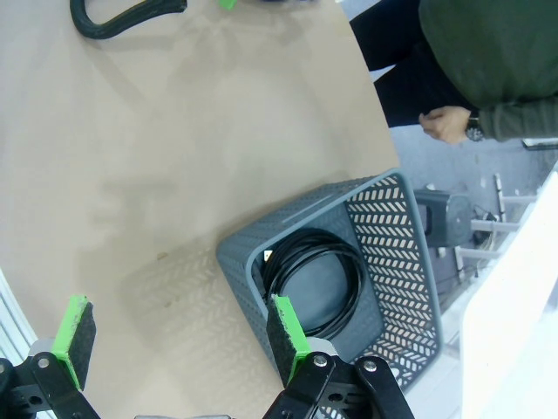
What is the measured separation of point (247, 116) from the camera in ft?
1.208

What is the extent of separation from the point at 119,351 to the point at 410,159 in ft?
5.277

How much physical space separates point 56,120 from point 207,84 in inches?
8.06

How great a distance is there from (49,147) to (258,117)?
27.1 cm

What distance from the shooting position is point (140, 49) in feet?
1.205

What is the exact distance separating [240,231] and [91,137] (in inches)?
9.01

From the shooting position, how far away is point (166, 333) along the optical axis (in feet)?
1.194

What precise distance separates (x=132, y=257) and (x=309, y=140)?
0.256 metres

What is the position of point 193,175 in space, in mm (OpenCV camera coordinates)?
(-95, -51, 367)

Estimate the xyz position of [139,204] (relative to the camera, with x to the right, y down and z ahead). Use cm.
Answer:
(-16.5, -1.8, 36.5)

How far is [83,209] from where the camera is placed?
1.144 feet

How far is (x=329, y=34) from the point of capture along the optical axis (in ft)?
1.216

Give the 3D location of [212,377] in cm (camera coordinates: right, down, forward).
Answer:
(-7.8, 20.0, 36.5)

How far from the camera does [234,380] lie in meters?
0.365

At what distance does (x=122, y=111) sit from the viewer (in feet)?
1.202

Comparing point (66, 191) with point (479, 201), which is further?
point (479, 201)

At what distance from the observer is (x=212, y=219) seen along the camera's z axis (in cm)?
36.7

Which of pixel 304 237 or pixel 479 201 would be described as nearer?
pixel 304 237

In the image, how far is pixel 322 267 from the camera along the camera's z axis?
413 mm

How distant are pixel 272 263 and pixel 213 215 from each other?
90 millimetres
